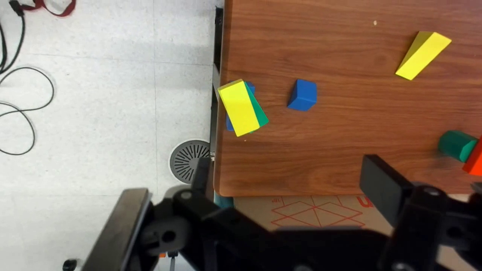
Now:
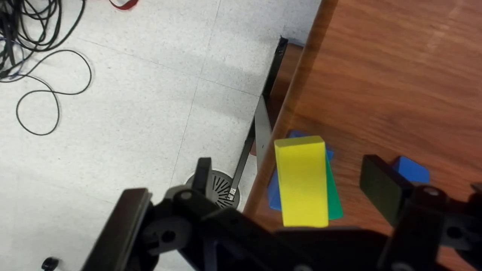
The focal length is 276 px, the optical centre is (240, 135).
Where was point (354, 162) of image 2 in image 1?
[271, 90]
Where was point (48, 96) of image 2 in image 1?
[16, 116]
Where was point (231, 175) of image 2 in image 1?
[207, 140]
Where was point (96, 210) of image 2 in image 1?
[97, 206]
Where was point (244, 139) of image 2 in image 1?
[210, 106]
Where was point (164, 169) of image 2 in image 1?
[147, 152]
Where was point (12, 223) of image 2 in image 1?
[22, 241]
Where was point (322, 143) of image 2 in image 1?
[243, 81]
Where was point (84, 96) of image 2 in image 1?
[53, 107]
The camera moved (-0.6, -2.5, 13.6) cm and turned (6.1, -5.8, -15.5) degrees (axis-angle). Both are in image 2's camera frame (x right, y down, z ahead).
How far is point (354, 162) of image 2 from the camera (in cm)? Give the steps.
In image 1: (271, 90)
Lens distortion: small
With the camera's turn undone = (271, 90) rotated by (-6.1, 5.8, 15.5) degrees = (306, 133)
Disparity in x = 306 - 354 = -48 px
Pixels from centre = 306 - 240 = 66 px
Depth = (focal length * move right - pixels from centre * move ahead) / disparity = (276 * (-0.6) - 66 * 13.6) / (-48) = (-165.6 - 897.6) / (-48) = -1063.2 / (-48) = 22.2 cm
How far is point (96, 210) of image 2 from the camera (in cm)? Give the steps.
In image 1: (97, 206)
Lens distortion: small
With the camera's turn undone = (97, 206) rotated by (-6.1, 5.8, 15.5) degrees = (110, 197)
Disparity in x = 110 - 96 = 14 px
Pixels from centre = 110 - 240 = -130 px
Depth = (focal length * move right - pixels from centre * move ahead) / disparity = (276 * (-0.6) - (-130) * 13.6) / 14 = (-165.6 - (-1768)) / 14 = 1602.4 / 14 = 114.5 cm
